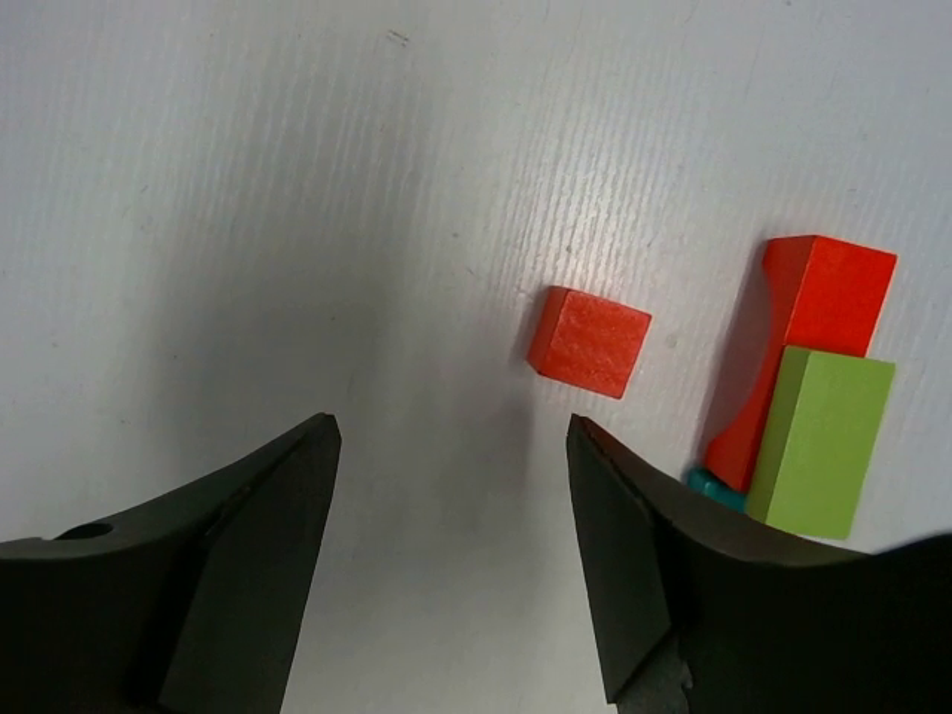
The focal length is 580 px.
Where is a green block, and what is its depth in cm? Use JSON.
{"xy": [827, 405], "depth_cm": 15.0}
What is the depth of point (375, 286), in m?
0.176
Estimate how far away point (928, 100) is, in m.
0.174
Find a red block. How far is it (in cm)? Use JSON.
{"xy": [586, 342], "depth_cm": 15.8}
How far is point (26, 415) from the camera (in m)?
0.178
